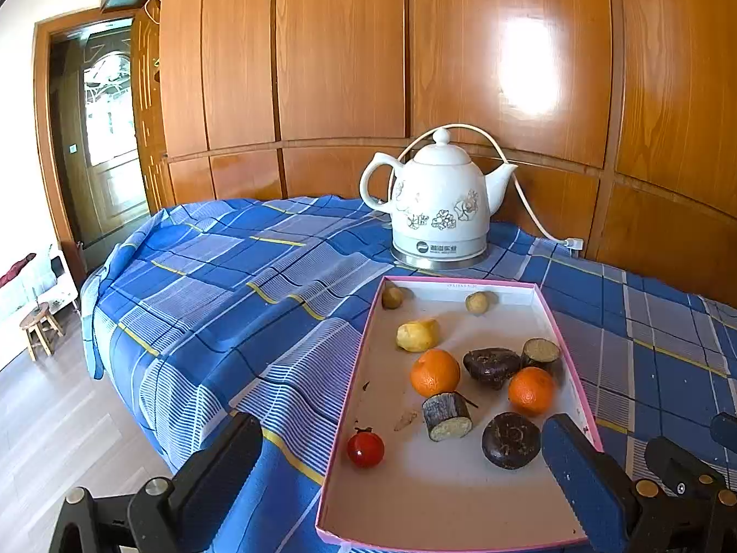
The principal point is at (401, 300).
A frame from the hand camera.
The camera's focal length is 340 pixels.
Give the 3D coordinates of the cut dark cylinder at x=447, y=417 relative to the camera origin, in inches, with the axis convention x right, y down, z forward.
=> [1.3, 2.8, 9.1]
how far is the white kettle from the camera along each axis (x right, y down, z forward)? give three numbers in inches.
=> [2.2, -5.9, 17.2]
